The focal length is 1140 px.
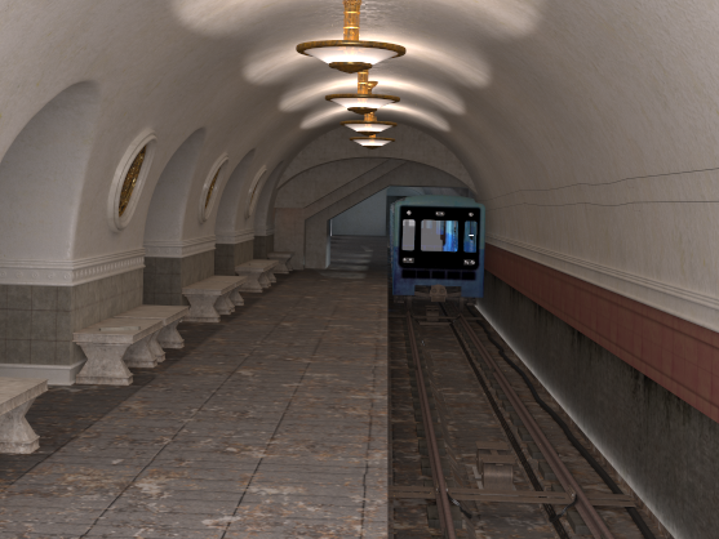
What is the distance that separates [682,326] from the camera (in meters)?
9.76

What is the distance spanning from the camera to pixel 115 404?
10309 mm

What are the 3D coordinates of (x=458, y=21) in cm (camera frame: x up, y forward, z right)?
(263, 1204, 105)

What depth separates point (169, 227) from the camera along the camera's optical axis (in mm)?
17190

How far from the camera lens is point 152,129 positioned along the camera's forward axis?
42.3ft

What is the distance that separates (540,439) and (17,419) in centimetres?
721

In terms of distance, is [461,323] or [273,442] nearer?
[273,442]

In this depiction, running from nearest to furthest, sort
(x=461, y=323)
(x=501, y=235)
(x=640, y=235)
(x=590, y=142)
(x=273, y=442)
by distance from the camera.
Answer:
(x=273, y=442) → (x=640, y=235) → (x=590, y=142) → (x=501, y=235) → (x=461, y=323)

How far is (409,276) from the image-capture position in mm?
27286

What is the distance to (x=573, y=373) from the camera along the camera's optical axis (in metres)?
15.9

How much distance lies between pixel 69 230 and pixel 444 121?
13.6 metres

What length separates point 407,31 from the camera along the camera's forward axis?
13.8m

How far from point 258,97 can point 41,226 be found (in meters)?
6.60

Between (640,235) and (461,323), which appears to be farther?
(461,323)

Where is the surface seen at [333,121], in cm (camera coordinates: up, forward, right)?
(354, 2726, -62)

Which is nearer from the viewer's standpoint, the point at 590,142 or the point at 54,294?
the point at 54,294

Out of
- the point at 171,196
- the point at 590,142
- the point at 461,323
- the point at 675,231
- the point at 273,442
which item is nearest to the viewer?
the point at 273,442

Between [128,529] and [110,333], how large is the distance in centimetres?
510

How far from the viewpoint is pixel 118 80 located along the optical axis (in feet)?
34.0

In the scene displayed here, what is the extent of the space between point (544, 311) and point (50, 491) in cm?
1271

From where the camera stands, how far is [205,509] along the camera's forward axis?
6.93 metres

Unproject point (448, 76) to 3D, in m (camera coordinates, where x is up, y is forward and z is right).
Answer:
(2.84, 16.74, 1.31)

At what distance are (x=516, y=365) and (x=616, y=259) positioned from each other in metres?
8.86
